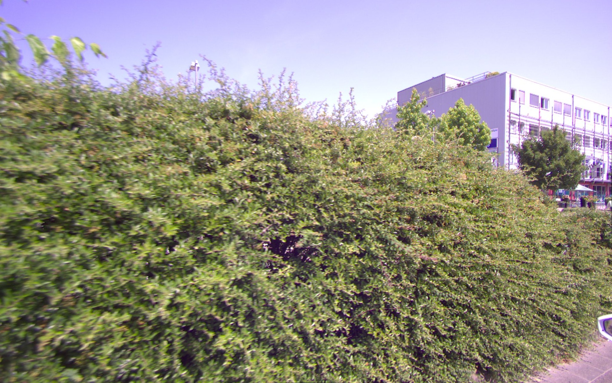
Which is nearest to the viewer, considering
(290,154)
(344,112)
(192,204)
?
(192,204)

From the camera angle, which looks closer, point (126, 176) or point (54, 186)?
point (54, 186)

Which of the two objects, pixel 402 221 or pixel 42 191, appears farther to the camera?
pixel 402 221

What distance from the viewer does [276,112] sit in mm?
1983

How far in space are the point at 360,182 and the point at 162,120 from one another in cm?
3247

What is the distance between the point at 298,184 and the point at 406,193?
751 millimetres

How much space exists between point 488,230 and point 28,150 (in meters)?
2.88

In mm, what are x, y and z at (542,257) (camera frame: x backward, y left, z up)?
(-2810, -2094, -546)

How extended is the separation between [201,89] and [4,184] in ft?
4.16

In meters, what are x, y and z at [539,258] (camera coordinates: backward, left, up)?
(-2.79, -2.05, -0.55)

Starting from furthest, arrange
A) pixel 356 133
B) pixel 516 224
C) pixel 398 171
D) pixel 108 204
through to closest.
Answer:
1. pixel 516 224
2. pixel 356 133
3. pixel 398 171
4. pixel 108 204

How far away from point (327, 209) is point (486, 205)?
152cm

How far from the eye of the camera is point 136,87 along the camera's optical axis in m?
1.98

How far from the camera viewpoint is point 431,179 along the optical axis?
2194 millimetres

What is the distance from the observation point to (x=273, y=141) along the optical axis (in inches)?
71.3

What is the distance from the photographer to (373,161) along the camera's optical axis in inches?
81.5

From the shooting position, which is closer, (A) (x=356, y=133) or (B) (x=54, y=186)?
(B) (x=54, y=186)

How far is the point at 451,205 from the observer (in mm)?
2281

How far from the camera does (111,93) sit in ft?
6.02

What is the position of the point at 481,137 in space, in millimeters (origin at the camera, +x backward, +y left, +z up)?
(-20541, -11335, 3526)

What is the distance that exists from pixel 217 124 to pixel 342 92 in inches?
1285

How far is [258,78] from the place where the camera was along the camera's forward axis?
210 cm

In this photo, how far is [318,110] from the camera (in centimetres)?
268
